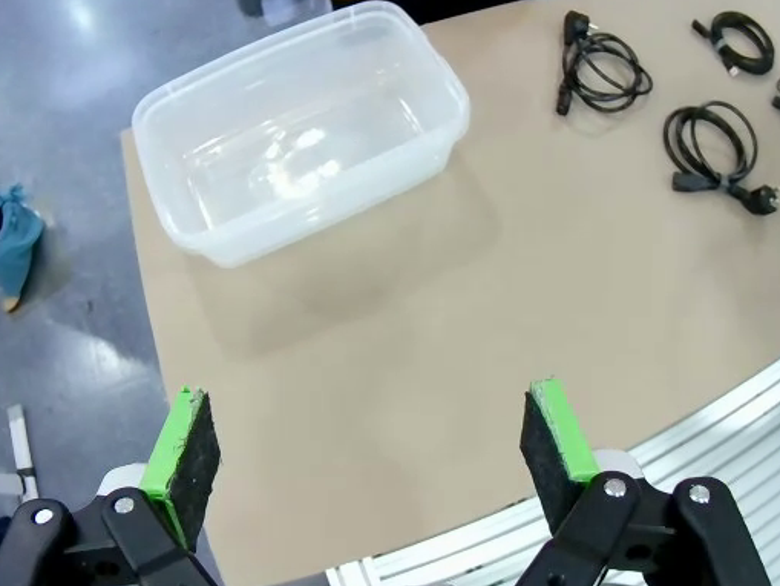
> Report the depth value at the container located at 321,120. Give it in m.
approximately 0.670 metres
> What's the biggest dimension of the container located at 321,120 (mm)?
approximately 333 millimetres
